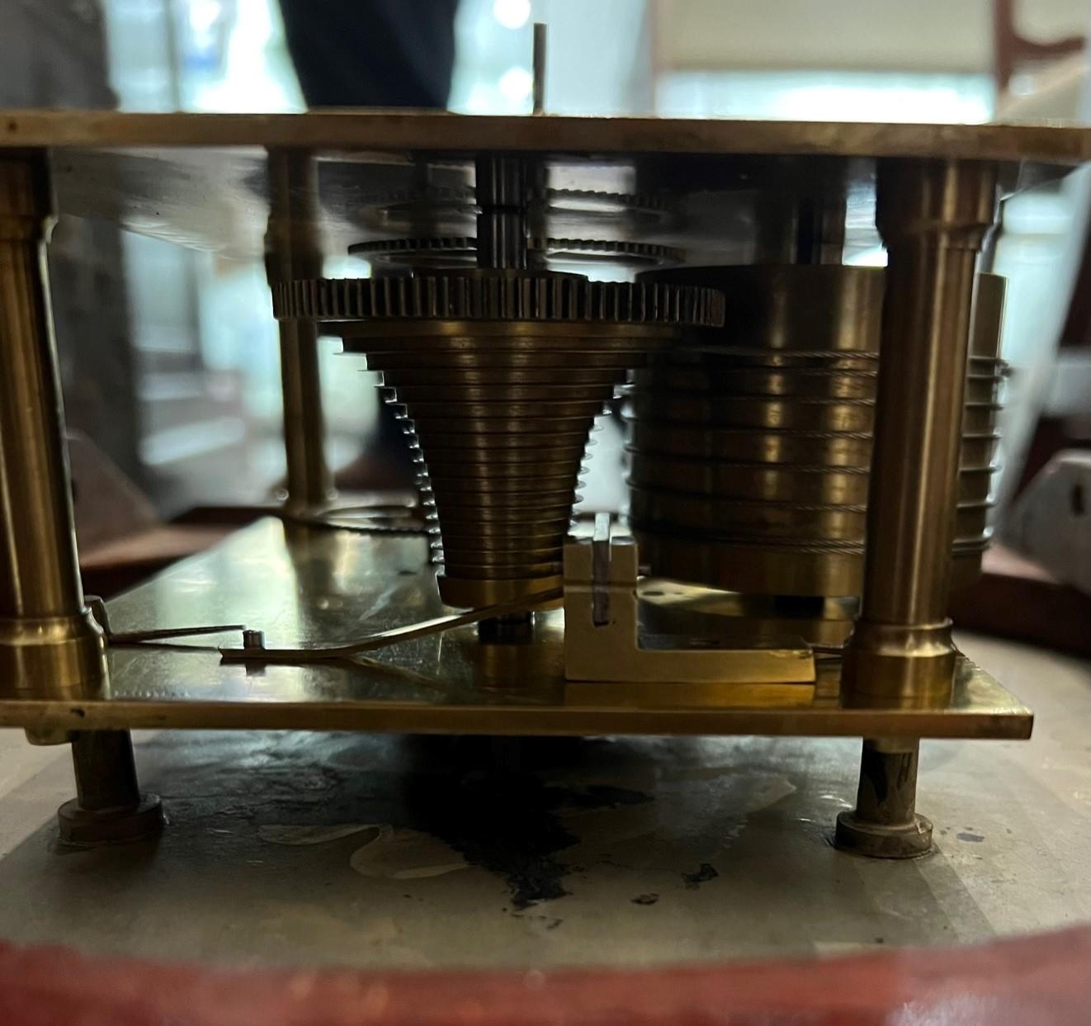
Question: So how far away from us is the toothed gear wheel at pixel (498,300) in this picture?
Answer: about 14.2 centimetres

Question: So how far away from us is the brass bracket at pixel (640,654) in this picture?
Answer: about 14.1 centimetres

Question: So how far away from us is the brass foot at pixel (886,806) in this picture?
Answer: about 14.8 centimetres

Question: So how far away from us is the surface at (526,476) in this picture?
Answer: about 15.2 centimetres

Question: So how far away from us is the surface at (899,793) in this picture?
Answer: about 14.7 centimetres

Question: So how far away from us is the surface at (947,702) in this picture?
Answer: about 13.7 centimetres

